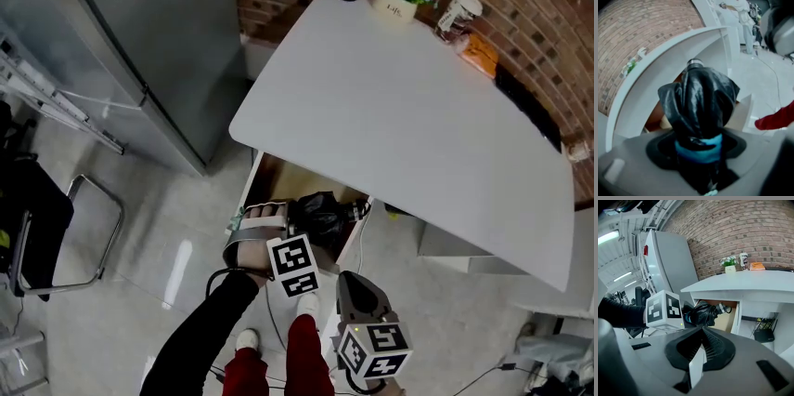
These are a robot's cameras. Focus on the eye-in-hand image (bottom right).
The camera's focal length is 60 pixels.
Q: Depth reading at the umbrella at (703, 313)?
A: It's about 19.7 cm away.
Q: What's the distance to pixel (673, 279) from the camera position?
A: I'd say 61.0 cm.
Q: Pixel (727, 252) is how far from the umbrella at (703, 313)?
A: roughly 74.8 cm
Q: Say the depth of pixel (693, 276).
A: It's 84.0 cm away.
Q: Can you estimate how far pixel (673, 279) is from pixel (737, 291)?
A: Looks like 61.3 cm.
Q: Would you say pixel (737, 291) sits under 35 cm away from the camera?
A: Yes
